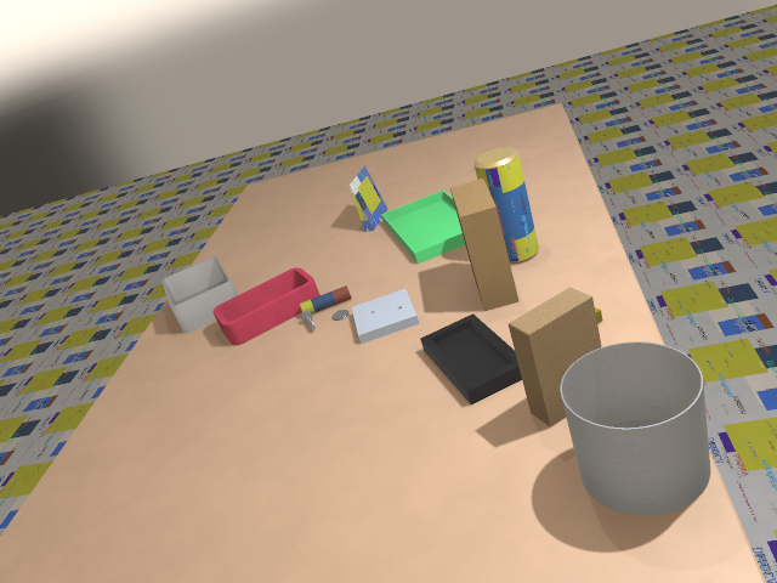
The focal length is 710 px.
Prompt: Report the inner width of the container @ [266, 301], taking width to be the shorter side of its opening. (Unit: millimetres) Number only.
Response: 56

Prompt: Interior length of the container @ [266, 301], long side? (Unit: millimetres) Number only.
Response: 117

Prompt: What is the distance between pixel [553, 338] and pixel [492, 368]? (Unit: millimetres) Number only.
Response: 123

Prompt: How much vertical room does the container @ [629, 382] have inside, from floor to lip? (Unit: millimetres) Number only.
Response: 76

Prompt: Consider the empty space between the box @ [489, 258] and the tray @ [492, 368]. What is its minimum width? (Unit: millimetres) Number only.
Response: 29

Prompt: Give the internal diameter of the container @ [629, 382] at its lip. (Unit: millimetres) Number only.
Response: 94

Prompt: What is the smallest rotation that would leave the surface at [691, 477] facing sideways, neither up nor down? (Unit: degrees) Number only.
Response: 1

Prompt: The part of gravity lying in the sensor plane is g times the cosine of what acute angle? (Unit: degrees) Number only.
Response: 28

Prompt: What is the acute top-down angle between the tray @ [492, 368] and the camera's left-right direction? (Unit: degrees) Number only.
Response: 69

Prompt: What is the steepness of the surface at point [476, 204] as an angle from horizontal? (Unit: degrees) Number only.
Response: 1

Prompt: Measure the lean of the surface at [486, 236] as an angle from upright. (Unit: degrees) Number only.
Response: 0

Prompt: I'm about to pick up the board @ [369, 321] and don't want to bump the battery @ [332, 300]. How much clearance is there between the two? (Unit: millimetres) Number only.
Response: 38

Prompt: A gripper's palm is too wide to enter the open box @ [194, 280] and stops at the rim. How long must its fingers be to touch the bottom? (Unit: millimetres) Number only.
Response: 41

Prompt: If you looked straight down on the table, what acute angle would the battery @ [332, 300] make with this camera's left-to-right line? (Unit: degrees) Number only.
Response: 14

